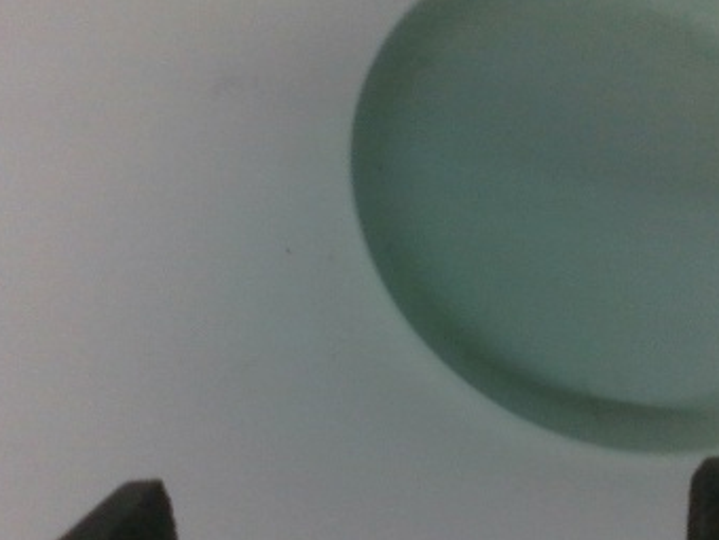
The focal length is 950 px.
The estimated depth of the surface at (673, 28) from the camera is 35.1 cm.
The distance between the lens and the surface at (552, 174) is 32.2 cm.
The surface at (214, 20) is at a depth of 33.5 cm.
The picture puts the surface at (345, 214) at a depth of 31.2 cm.
The direct distance between the surface at (320, 217) and the surface at (552, 174) works out to 8.0 cm.
